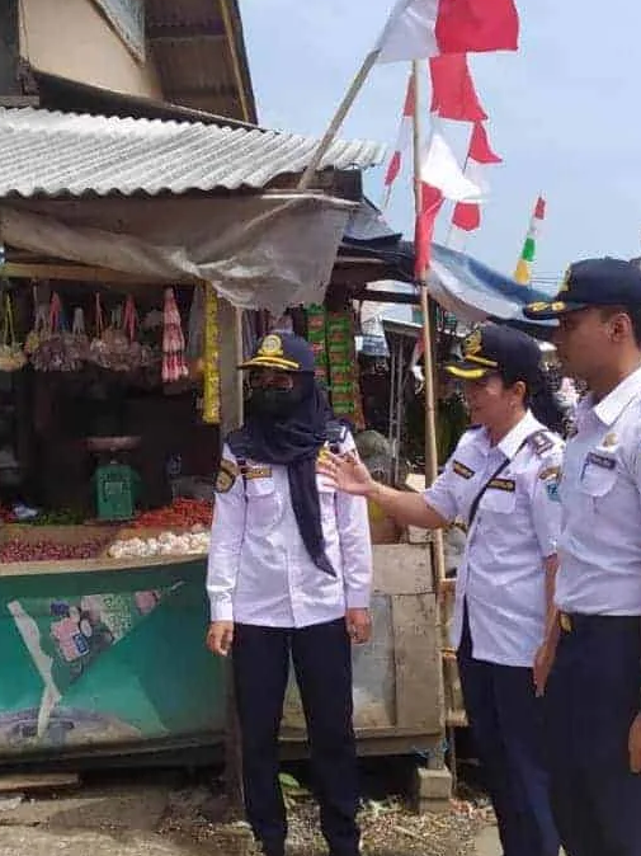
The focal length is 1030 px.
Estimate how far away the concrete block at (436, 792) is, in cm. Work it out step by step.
Edges: (433, 767), (433, 812)
Physical size ≈ 20.9 cm
Size in the image = 812 - 767 = 45 px
Depth = focal length × physical size / size in the image = 1030 × 20.9 / 45 = 478.4 cm
